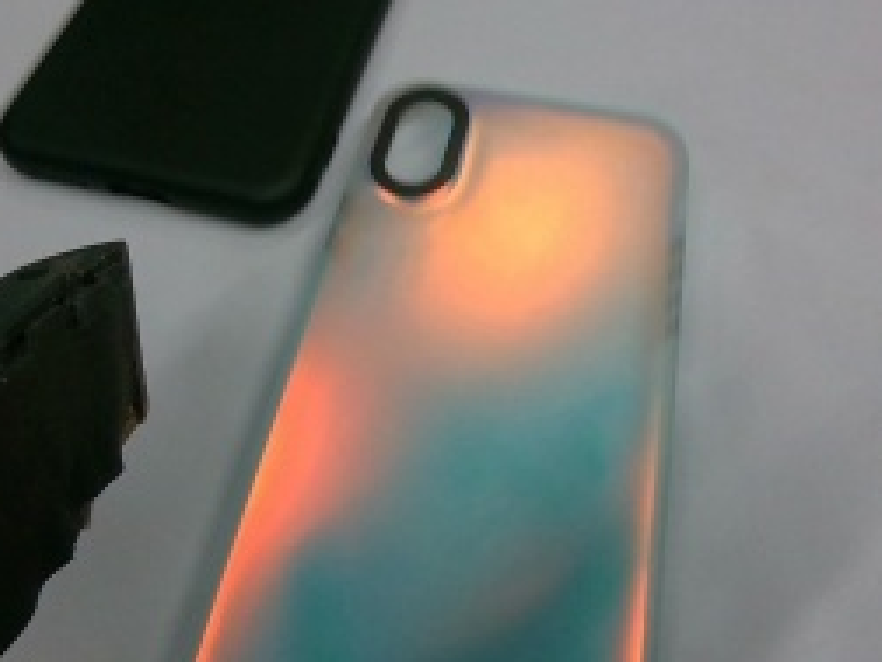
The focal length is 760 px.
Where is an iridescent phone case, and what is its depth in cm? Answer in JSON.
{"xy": [474, 404], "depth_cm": 15.0}
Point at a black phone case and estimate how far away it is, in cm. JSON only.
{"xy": [229, 19], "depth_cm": 19.3}
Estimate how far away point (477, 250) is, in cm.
16.7
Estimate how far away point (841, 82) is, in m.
0.199
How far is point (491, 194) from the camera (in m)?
0.174
